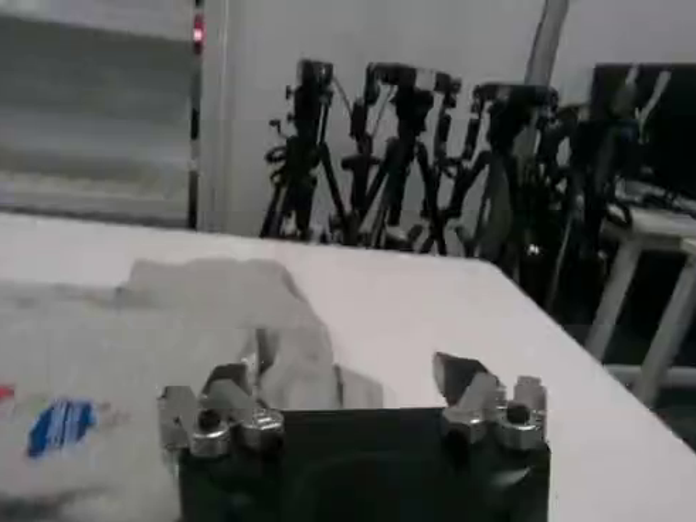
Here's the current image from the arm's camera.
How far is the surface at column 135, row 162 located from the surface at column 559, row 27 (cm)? Approximately 148.1 centimeters.
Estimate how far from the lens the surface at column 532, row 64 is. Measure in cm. Approximately 169.6 centimeters.
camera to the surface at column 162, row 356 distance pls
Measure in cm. Approximately 37.1 centimeters.
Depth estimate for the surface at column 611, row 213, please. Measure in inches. Approximately 48.1 inches.
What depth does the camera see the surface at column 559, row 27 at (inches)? Approximately 65.2 inches.
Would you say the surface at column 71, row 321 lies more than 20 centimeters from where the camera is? Yes.
